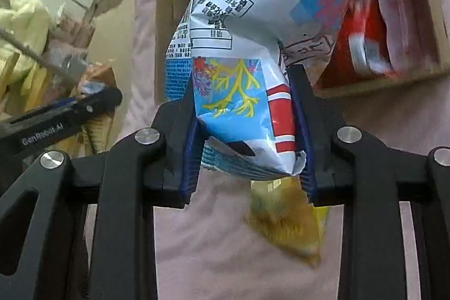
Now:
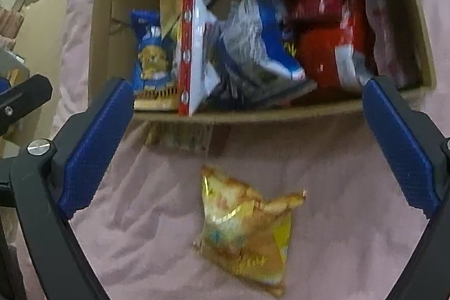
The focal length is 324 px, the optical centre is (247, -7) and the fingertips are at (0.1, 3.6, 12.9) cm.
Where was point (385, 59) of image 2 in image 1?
[402, 43]
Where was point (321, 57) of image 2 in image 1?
[340, 45]
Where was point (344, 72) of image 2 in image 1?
[357, 58]
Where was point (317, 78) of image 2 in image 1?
[337, 63]
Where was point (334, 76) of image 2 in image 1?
[349, 62]
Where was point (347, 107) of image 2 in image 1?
[361, 87]
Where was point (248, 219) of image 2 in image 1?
[288, 191]
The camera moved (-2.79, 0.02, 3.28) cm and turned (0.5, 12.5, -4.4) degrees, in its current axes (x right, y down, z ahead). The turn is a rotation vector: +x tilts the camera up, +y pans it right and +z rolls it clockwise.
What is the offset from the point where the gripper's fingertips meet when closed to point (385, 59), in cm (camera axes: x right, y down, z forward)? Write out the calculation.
Same point in image 1: (402, 43)
Lens distortion: too large to triangulate
Depth ≈ 22.1 cm
Right of the camera ≈ 10.3 cm
Down from the camera ≈ 4.9 cm
Offset = (right, down, depth) − fingertips = (10.3, 4.9, 22.1) − (0.1, 3.6, 12.9) = (10.2, 1.3, 9.2) cm
Between the fingers? no
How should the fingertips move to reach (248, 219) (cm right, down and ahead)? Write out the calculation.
Same point in image 1: (288, 191)
Lens distortion: too large to triangulate
Depth ≈ 17.5 cm
Right of the camera ≈ 0.1 cm
Down from the camera ≈ 14.9 cm
Offset = (right, down, depth) − fingertips = (0.1, 14.9, 17.5) − (0.1, 3.6, 12.9) = (0.0, 11.3, 4.6) cm
Between the fingers? no
